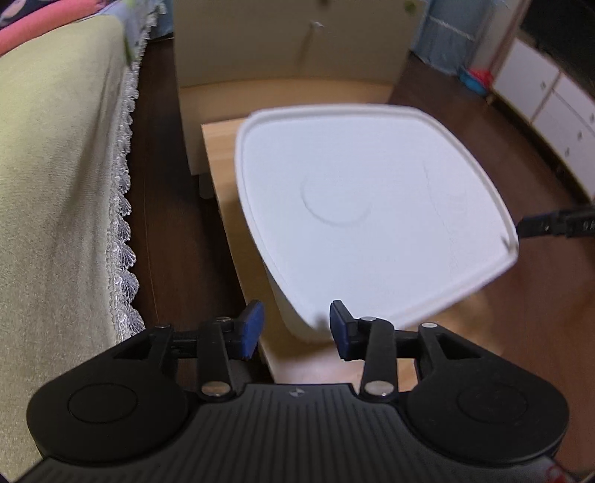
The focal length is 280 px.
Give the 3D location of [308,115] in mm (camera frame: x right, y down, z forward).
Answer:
(9, -135, 270)

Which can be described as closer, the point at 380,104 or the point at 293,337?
the point at 293,337

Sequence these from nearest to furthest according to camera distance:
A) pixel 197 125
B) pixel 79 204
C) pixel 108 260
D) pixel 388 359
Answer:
pixel 388 359, pixel 79 204, pixel 108 260, pixel 197 125

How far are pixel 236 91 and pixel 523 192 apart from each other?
121.2 cm

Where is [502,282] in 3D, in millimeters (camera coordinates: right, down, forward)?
(548, 102, 609)

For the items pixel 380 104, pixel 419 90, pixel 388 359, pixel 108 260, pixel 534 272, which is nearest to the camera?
pixel 388 359

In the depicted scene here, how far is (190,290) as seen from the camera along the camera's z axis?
0.476m

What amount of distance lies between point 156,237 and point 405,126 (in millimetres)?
492

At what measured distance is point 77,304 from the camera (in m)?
0.181

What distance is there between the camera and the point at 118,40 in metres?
0.370

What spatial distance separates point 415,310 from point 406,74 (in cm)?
170.8

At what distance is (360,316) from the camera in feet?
0.601

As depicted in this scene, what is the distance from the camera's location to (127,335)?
0.250 m

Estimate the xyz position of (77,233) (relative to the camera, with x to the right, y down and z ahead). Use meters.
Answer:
(-0.222, -0.012, 0.214)

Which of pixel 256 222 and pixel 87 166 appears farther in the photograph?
pixel 87 166

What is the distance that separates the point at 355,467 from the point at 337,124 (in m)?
0.290

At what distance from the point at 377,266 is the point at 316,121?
0.534ft

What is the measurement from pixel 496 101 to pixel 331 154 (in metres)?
1.991

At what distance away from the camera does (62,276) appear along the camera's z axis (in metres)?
0.165

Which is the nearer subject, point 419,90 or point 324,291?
point 324,291

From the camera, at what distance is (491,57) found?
1.301 metres

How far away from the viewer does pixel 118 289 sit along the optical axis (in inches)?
10.99

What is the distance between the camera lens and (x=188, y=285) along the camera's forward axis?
1.576ft
